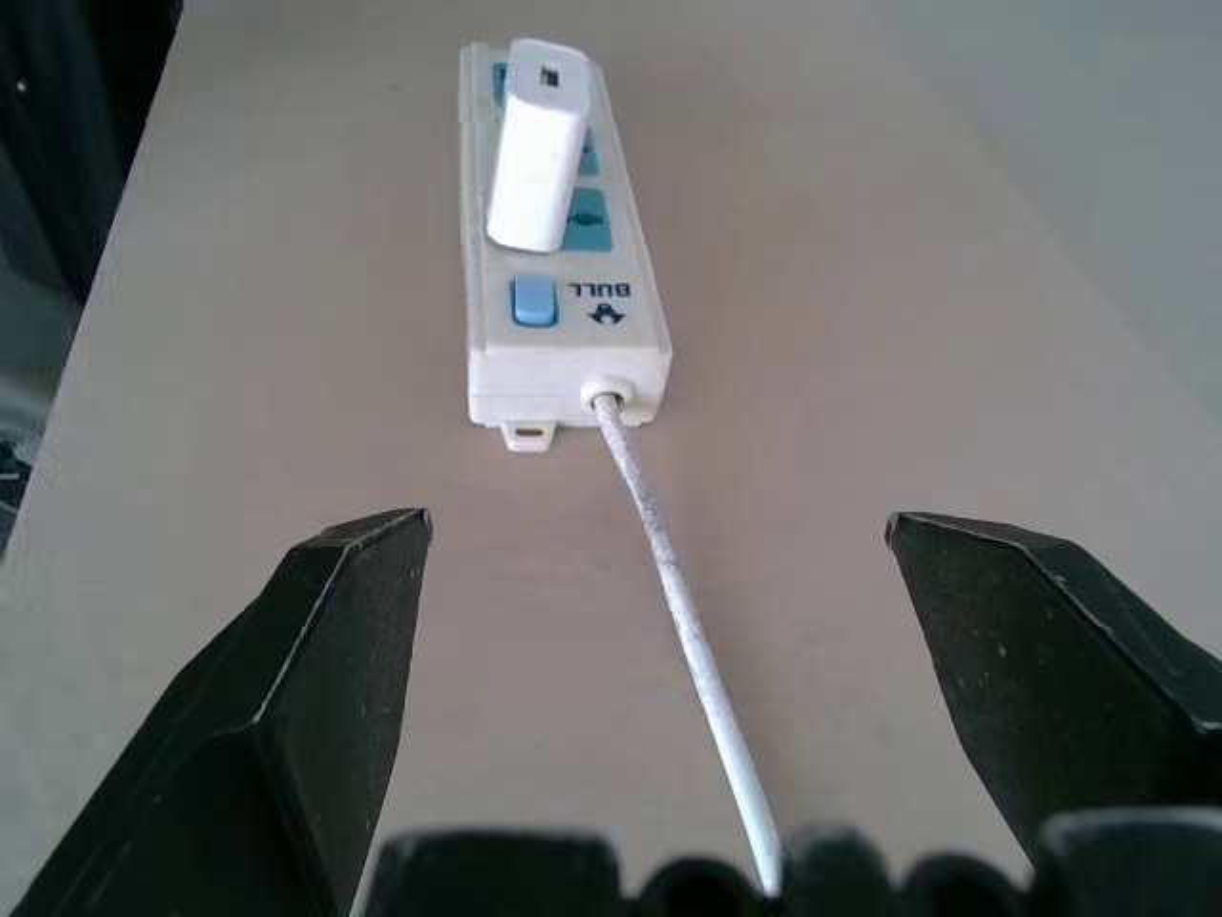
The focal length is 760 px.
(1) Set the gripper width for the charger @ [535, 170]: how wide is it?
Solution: It's about 2.3 cm across.
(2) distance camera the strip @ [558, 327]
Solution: Somewhere near 21.5 cm.
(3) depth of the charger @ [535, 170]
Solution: Roughly 21.3 cm from the viewpoint.
